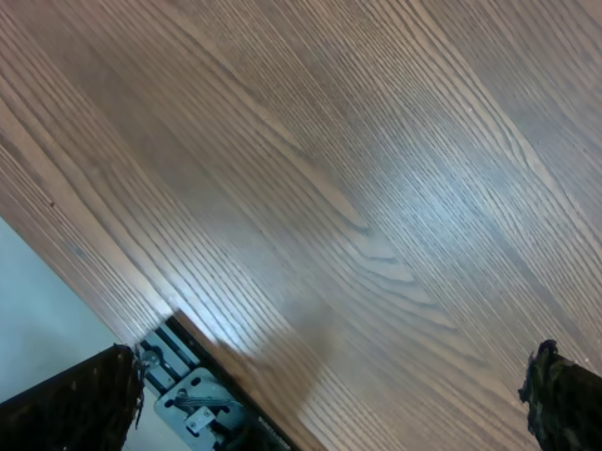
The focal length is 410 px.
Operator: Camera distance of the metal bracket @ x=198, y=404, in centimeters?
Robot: Its depth is about 39.9 cm.
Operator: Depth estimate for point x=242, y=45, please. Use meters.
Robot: 0.371 m.
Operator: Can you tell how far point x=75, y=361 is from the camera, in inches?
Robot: Approximately 17.2 in.
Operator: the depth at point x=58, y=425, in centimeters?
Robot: Estimated at 7.4 cm.
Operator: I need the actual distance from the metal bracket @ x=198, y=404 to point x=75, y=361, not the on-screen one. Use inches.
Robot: approx 5.5 in
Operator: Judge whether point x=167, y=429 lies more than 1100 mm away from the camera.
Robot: No
